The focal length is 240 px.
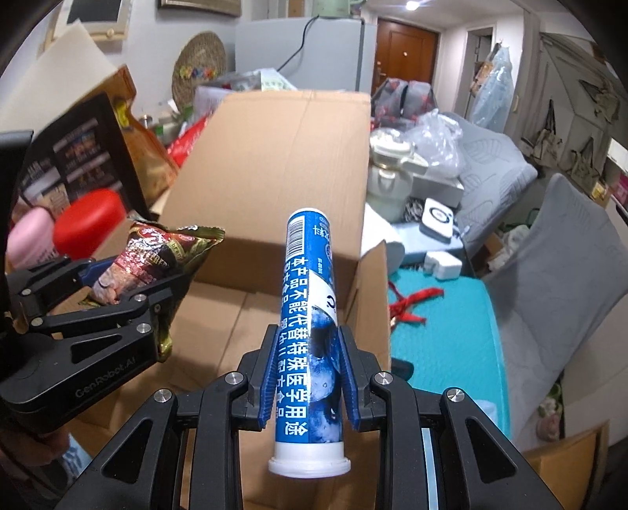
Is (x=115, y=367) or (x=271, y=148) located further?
(x=271, y=148)

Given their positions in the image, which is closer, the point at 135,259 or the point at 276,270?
the point at 135,259

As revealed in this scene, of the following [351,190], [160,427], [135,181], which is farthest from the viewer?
[135,181]

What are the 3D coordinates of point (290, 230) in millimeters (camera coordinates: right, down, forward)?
(-11, -23, 144)

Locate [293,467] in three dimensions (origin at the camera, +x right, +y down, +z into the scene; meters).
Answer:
(-0.005, 0.069, 0.062)

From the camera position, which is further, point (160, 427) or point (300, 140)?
point (300, 140)

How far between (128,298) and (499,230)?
1759 millimetres

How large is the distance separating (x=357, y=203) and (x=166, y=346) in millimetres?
203

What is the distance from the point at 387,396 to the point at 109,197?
289 millimetres

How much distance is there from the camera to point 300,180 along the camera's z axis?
9.39 inches

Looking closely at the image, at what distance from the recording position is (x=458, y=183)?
44.7 cm

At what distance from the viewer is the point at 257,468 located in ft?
0.516

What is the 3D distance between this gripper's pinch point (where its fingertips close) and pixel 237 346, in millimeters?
139

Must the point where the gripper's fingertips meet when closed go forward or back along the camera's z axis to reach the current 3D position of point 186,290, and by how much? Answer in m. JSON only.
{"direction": "forward", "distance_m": 0.019}

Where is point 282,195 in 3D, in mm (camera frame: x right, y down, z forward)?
(-27, -73, 235)

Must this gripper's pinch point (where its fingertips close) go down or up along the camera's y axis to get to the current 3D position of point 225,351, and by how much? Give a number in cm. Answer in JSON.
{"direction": "down", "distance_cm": 5.1}

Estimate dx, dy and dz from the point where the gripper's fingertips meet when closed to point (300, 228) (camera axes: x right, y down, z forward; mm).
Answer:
(-6, -59, 9)

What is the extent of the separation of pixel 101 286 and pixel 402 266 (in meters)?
0.347

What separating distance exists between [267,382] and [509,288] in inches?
30.48

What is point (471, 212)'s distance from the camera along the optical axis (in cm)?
42.8

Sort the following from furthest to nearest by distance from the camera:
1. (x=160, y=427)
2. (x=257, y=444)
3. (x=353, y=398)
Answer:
(x=257, y=444) > (x=353, y=398) > (x=160, y=427)

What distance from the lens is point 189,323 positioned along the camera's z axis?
25.2 centimetres

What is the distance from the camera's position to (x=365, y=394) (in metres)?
0.071

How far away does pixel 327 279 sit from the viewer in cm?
11.9

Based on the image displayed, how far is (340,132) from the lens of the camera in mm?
254

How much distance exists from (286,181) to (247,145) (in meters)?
0.078

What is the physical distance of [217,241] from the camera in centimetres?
15.4
